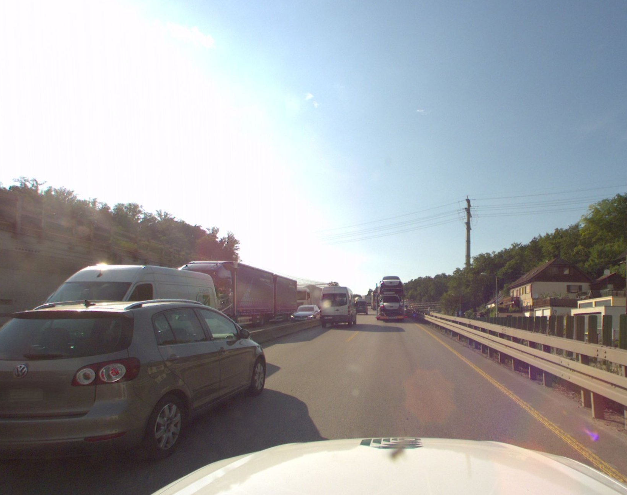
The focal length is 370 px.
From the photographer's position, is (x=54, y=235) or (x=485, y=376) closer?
(x=485, y=376)

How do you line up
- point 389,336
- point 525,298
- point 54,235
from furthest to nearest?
point 525,298 > point 54,235 > point 389,336

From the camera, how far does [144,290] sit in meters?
9.95

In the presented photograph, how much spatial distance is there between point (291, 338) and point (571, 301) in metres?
41.6

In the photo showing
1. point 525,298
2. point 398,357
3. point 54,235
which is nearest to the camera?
point 398,357

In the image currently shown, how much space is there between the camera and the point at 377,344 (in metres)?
13.0

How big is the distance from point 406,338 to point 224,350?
37.5 ft

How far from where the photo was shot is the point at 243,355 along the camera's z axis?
576cm

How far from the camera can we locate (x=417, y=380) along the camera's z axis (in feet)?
21.5

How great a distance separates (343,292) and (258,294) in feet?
21.6

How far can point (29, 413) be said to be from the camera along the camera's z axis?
2.82 m

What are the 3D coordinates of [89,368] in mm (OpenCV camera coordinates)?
(-1691, 943, 3167)

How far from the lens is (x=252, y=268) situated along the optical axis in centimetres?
2530

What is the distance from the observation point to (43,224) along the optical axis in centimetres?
1928

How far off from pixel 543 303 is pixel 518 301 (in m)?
13.5

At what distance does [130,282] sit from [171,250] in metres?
19.7

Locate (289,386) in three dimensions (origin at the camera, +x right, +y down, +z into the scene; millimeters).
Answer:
(-417, 2543, 6799)

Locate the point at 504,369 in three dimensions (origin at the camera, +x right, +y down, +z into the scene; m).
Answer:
(4.20, 2.61, 7.23)

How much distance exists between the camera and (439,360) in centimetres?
892

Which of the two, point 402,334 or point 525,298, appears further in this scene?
point 525,298

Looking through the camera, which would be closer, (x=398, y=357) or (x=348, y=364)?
(x=348, y=364)

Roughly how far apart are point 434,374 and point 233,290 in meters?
16.6

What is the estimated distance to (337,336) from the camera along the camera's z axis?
1680cm
